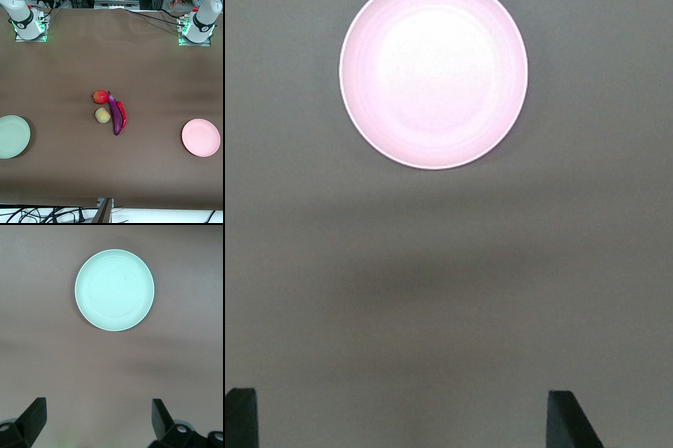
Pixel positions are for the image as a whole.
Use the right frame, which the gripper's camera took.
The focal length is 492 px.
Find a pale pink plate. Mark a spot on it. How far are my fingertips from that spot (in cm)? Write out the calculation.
Where the fingertips would meet: at (404, 401), depth ≈ 16.4 cm
Pale pink plate: at (434, 72), depth ≈ 52.7 cm
Forward = object depth − fingertip depth = 52.7 − 16.4 = 36.3 cm
Right of the fingertips ≈ 0.9 cm
Down from the fingertips ≈ -21.6 cm
Straight-line distance = √(forward² + right² + down²) = √(36.3² + 0.9² + (-21.6)²) = 42.2 cm
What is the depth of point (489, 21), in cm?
50.9
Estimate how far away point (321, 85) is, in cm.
53.7
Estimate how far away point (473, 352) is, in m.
0.613
